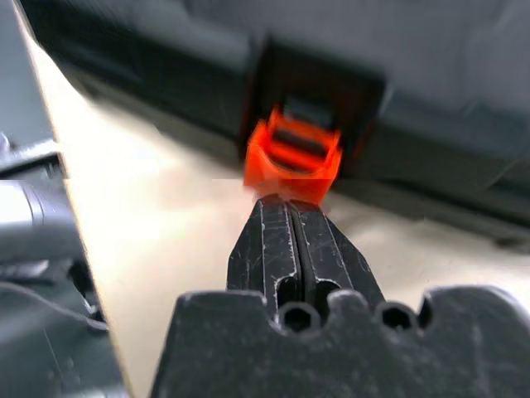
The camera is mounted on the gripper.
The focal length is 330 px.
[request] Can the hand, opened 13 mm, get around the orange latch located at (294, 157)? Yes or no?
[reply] no
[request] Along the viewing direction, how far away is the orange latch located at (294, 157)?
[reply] 96 mm
